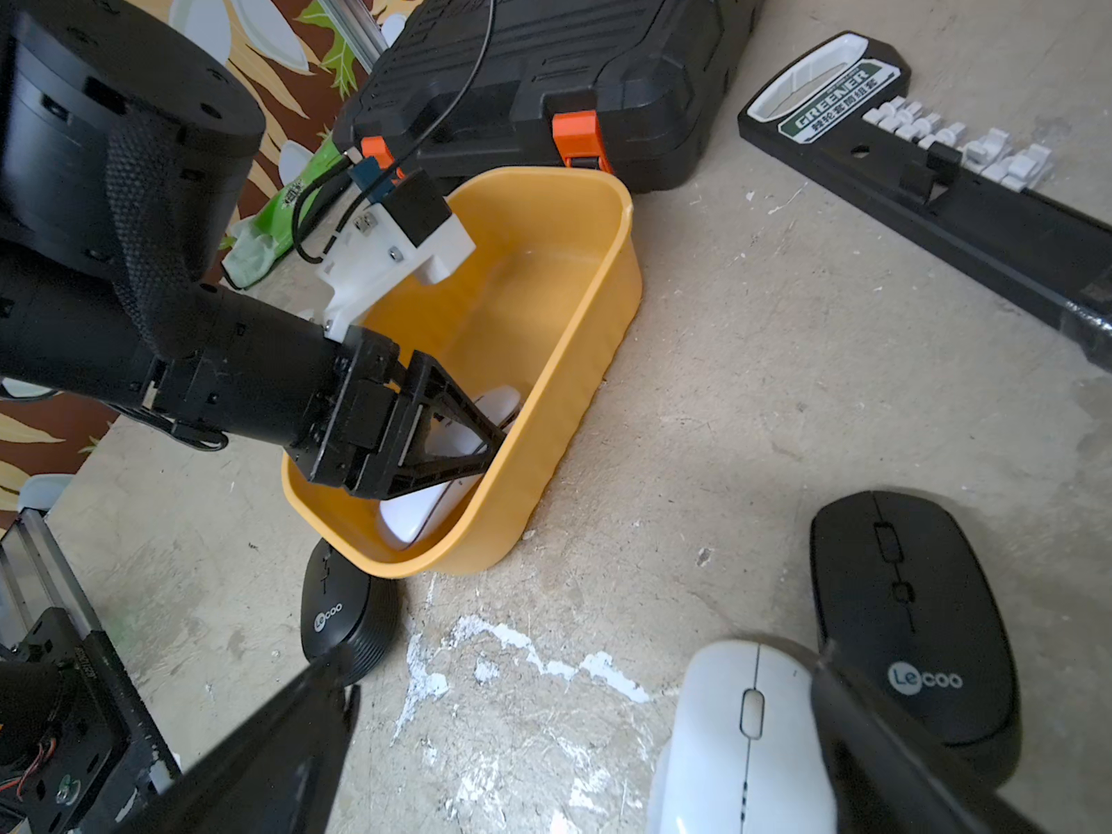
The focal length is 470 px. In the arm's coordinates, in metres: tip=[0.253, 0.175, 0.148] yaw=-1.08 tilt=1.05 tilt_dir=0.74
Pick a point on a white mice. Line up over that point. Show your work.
White mice: pixel (739, 774)
Spot straight below the gripper: (688, 698)
Offset right in the picture ≈ 0.016 m
Offset up in the picture ≈ -0.022 m
Picture right, in the arm's axes = (cos(yaw), sin(yaw)) = (cos(-1.08), sin(-1.08)) = (0.471, -0.882)
Picture up, in the arm's axes = (-sin(yaw), cos(yaw)) = (0.882, 0.471)
Move = offset right × picture right + offset up × picture up = 0.016 × (0.471, -0.882) + (-0.022) × (0.882, 0.471) = (-0.012, -0.024) m
New position = tip + move = (0.253, 0.175) + (-0.012, -0.024) = (0.241, 0.151) m
Distance to move = √((-0.012)² + (-0.024)²) = 0.027 m
Lined up before moving (within 0.02 m)? 0.027 ≥ 0.02, so no
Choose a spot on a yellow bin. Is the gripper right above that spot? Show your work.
Yellow bin: pixel (522, 322)
Spot straight below the gripper: (688, 698)
Offset right in the picture ≈ -0.096 m
Offset up in the picture ≈ 0.225 m
Picture right, in the arm's axes = (cos(yaw), sin(yaw)) = (cos(-1.08), sin(-1.08)) = (0.471, -0.882)
Picture up, in the arm's axes = (-sin(yaw), cos(yaw)) = (0.882, 0.471)
Move = offset right × picture right + offset up × picture up = -0.096 × (0.471, -0.882) + 0.225 × (0.882, 0.471) = (0.153, 0.191) m
New position = tip + move = (0.253, 0.175) + (0.153, 0.191) = (0.406, 0.366) m
Distance to move = √(0.153² + 0.191²) = 0.245 m
Lined up (within 0.02 m)? 0.245 ≥ 0.02, so no
